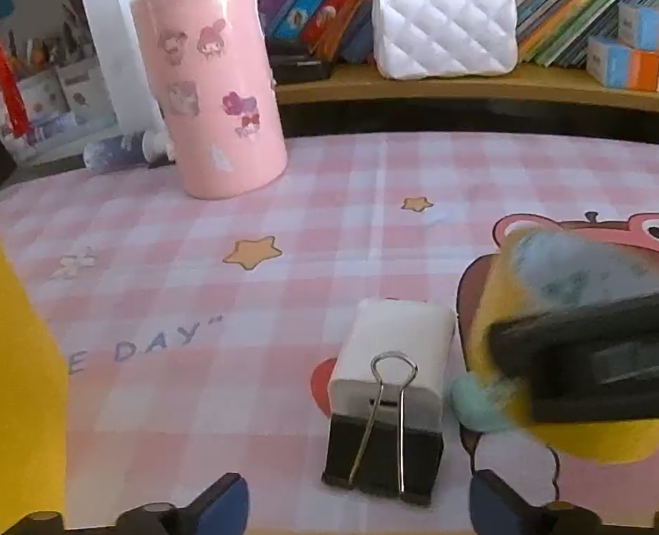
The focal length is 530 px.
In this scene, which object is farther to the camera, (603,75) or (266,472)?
(603,75)

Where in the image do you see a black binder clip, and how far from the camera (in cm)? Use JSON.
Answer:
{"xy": [382, 454], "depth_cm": 17.9}

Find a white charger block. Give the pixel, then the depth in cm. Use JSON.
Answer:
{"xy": [397, 356], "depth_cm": 20.1}

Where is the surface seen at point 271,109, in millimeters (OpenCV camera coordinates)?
(-44, -119, 378)

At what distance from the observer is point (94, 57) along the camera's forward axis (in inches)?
23.86

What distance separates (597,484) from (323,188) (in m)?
0.274

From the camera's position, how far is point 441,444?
7.07 inches

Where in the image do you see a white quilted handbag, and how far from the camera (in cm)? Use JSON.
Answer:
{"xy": [446, 29], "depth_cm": 41.4}

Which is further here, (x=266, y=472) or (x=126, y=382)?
(x=126, y=382)

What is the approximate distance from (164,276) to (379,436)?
19.1 cm

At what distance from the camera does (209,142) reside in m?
0.363

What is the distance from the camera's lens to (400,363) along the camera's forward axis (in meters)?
0.198

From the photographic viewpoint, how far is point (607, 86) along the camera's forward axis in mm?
420

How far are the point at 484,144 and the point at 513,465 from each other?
300 millimetres

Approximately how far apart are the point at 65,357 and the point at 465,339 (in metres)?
0.218

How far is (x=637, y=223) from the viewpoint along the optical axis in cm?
30.5

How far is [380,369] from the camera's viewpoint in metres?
0.196

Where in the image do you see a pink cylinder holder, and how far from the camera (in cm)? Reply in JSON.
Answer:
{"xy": [214, 81], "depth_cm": 33.8}

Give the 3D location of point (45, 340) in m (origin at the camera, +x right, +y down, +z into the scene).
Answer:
(-0.145, 0.032, 0.238)

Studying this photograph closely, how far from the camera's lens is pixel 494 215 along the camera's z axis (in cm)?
32.4

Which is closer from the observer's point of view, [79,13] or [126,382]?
[126,382]
